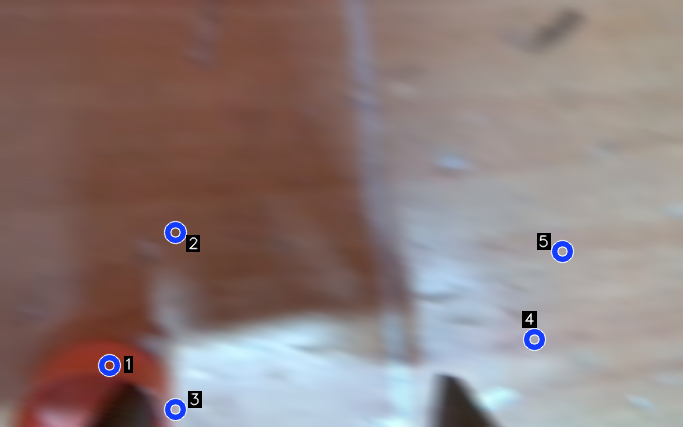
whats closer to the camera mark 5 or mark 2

Should be mark 2.

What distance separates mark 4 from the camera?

About 116 mm from the camera.

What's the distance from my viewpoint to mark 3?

Close to 103 mm.

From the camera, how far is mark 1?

The depth is 92 mm.

